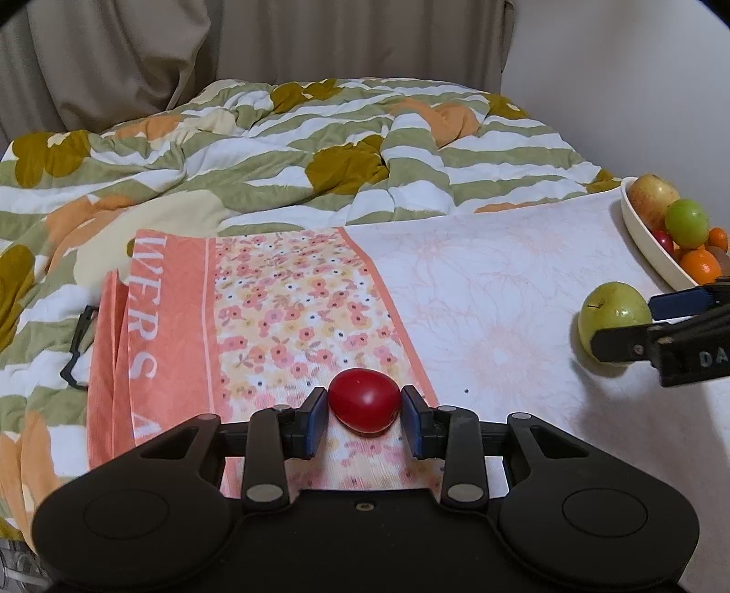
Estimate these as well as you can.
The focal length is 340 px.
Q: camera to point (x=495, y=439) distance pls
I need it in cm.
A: Approx. 9.8 centimetres
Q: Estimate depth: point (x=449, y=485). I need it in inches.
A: Approx. 2.6 inches
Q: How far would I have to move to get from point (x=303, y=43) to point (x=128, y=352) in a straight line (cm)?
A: Approx. 122.9 centimetres
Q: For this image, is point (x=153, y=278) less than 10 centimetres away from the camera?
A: No
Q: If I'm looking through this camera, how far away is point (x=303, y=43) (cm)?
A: Approx. 89.6 centimetres
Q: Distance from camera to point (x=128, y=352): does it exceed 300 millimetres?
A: No
